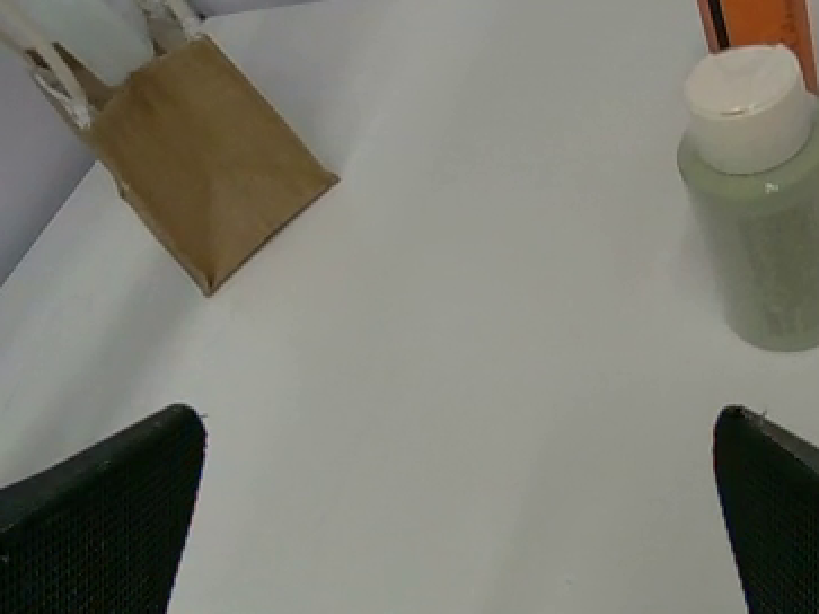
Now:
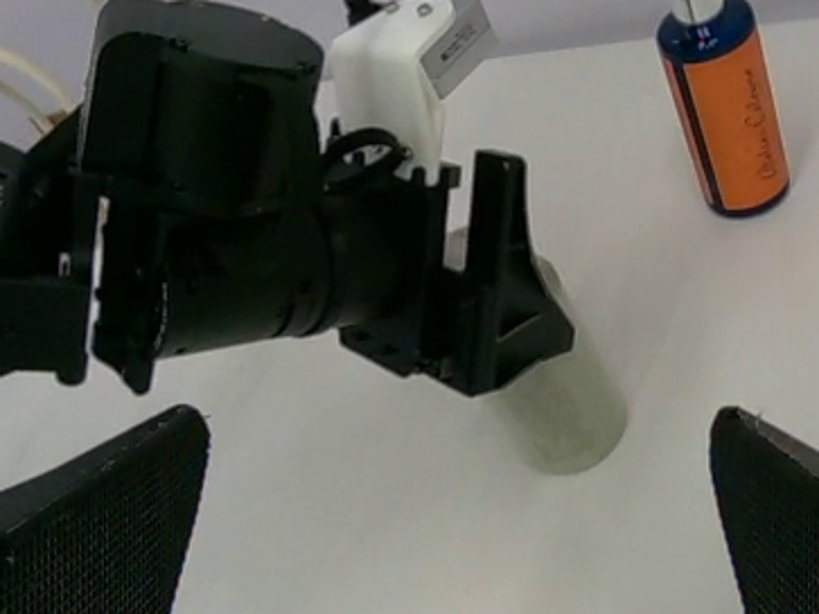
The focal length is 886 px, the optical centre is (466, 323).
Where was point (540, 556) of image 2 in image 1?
[558, 507]
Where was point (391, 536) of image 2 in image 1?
[400, 484]
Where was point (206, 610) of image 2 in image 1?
[208, 559]
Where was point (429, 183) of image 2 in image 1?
moved
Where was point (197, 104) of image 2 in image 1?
moved
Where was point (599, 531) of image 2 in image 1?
[620, 481]
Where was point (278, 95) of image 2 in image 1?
moved
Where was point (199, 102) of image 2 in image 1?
moved
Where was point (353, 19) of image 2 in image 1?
moved
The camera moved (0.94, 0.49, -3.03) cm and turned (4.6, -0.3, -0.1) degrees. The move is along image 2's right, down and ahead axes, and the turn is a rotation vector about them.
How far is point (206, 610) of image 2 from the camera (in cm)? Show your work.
Same point in image 1: (208, 559)
Lens distortion: small
With the camera's turn undone = (208, 559) rotated by (-4.6, 0.3, 0.1) degrees = (206, 636)
Shift in y = 636 − 610 = 26 px
Pixels from centre = 636 − 323 = 313 px
Depth = (focal length × move down − pixels from centre × move ahead) ÷ shift = (886 × 0.49 − 313 × (-3.03)) ÷ 26 = (434.14 − (-948.39)) ÷ 26 = 1382.53 ÷ 26 = 53.2 cm
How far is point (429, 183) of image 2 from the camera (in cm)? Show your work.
Same point in image 1: it moved, so can't triangulate
Depth ≈ 34.1 cm
